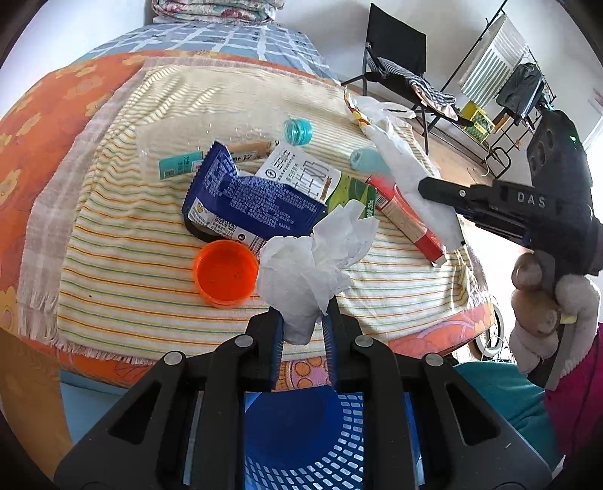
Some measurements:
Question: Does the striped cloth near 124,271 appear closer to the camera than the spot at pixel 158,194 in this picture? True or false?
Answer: True

